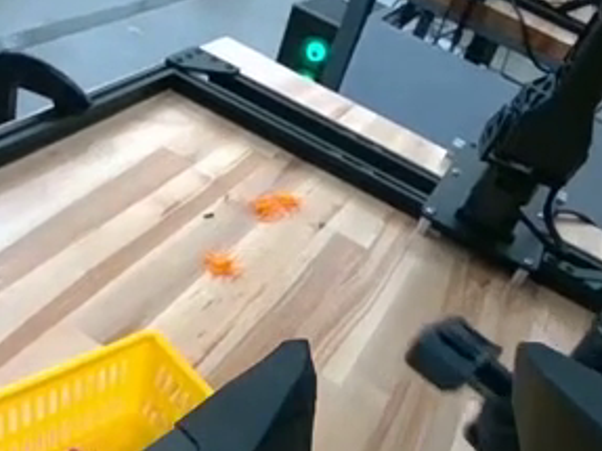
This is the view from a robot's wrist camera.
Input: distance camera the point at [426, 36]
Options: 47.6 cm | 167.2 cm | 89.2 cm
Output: 167.2 cm
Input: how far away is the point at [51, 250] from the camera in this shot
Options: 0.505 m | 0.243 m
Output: 0.505 m
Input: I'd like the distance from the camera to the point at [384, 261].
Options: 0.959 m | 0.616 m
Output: 0.616 m
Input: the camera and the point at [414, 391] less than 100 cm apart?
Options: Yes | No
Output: Yes
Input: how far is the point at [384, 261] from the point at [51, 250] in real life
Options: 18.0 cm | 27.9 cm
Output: 27.9 cm
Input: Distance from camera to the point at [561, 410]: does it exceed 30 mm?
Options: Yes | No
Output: Yes
